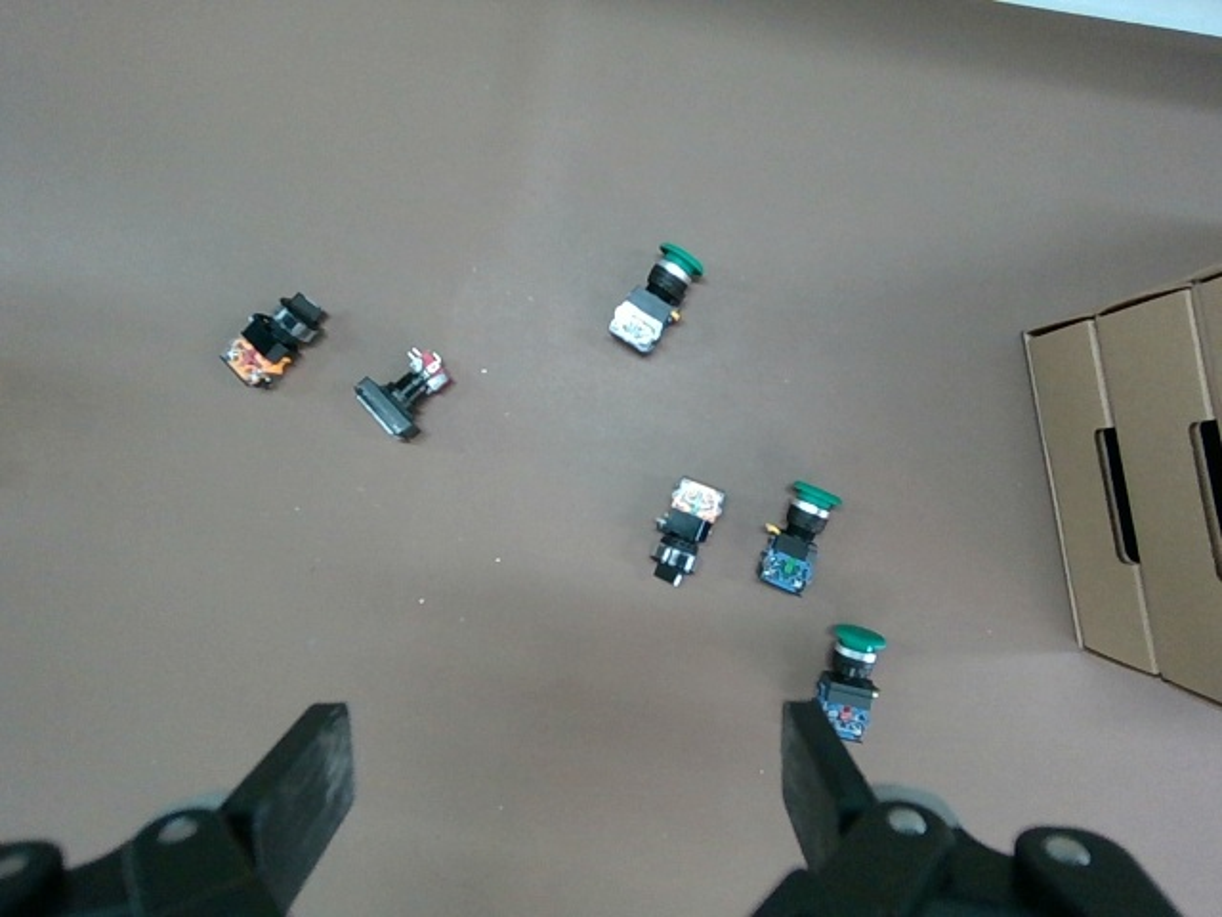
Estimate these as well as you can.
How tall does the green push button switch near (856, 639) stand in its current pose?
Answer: 33 millimeters
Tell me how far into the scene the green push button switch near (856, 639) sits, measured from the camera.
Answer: 528 millimeters
